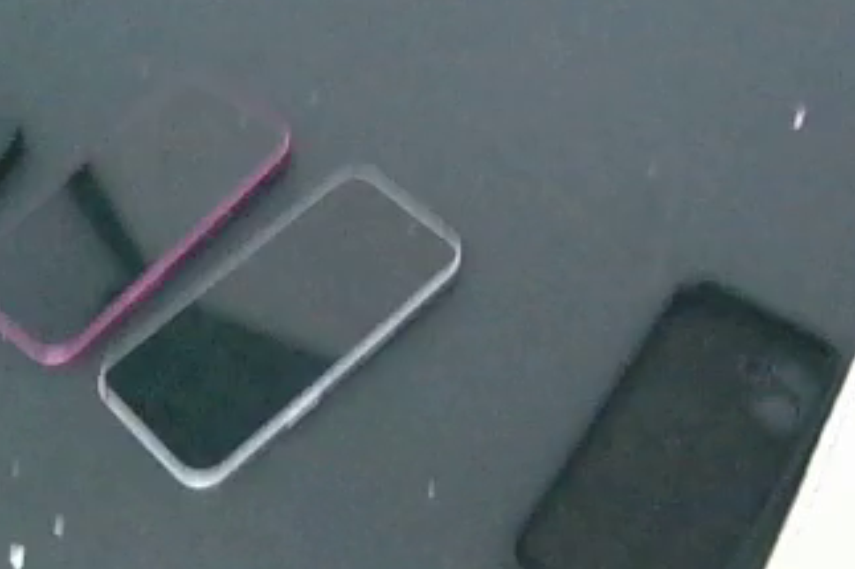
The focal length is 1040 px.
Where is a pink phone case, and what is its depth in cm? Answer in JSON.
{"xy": [46, 350], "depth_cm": 41.4}
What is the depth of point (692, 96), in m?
0.487
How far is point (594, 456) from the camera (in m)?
0.390
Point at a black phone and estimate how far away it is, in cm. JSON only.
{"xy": [657, 514], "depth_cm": 37.9}
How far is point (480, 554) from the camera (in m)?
0.376
